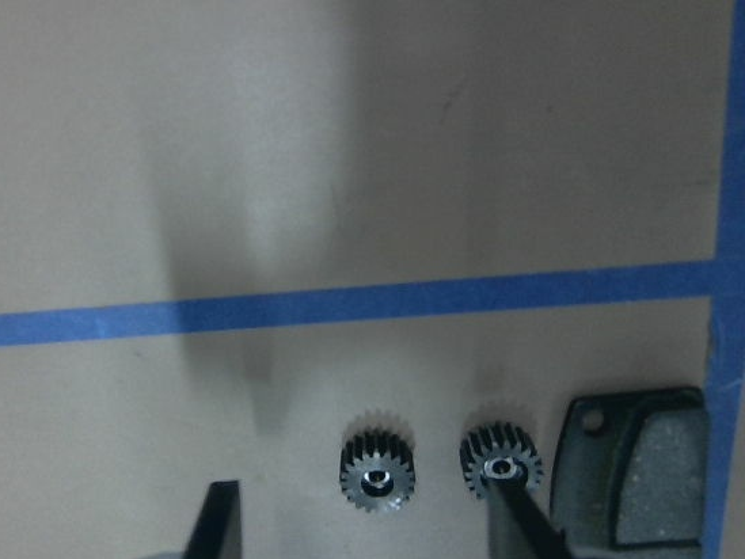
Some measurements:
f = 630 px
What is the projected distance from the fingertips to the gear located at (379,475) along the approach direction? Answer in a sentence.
Projected onto the approach axis, the distance from the fingertips to the gear located at (379,475) comes to 2.4 centimeters.

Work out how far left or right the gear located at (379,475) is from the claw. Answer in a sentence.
Measured sideways from the fingers, the position of the gear located at (379,475) is 0.6 centimeters to the right.

